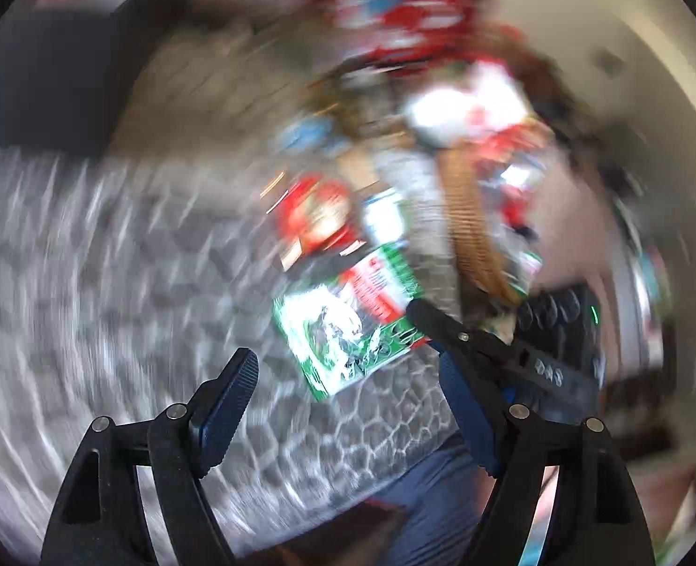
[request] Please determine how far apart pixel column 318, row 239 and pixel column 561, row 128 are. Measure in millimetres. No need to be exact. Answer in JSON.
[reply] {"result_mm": 3146}
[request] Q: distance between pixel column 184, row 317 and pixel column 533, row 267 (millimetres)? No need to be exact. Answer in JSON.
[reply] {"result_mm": 587}
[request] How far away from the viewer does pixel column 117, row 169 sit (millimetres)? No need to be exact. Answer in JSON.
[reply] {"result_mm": 125}
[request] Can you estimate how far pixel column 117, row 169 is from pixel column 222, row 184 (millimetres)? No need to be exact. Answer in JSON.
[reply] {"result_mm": 78}
